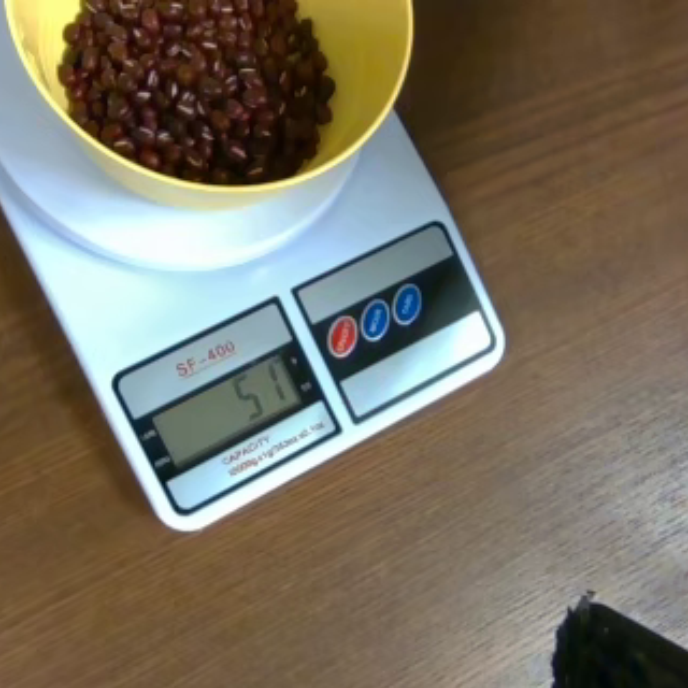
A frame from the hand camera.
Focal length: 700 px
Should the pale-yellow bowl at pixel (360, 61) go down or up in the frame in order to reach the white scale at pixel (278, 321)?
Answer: Down
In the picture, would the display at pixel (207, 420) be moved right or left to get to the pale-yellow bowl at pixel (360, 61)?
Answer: Right
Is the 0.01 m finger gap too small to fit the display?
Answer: Yes
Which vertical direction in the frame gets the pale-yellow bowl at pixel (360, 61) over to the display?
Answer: Down
